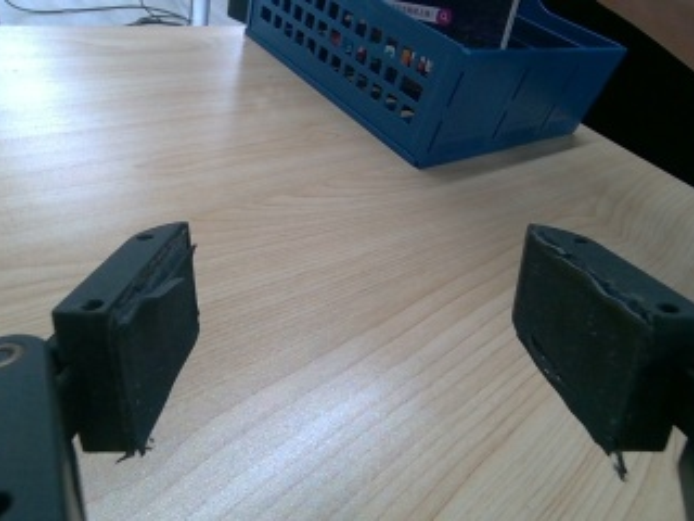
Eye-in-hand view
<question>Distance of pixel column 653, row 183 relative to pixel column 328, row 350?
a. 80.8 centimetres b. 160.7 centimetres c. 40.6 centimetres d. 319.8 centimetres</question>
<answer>c. 40.6 centimetres</answer>
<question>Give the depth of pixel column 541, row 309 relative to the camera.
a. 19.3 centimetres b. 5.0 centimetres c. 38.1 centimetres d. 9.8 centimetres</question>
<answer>d. 9.8 centimetres</answer>
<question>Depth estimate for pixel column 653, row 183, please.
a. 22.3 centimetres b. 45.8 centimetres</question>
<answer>b. 45.8 centimetres</answer>
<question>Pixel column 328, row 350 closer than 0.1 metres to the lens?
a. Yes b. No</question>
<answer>b. No</answer>
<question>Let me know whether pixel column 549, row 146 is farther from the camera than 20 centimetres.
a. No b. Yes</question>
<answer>b. Yes</answer>
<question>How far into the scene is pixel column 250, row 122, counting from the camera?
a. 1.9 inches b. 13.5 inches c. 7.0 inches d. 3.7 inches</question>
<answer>b. 13.5 inches</answer>
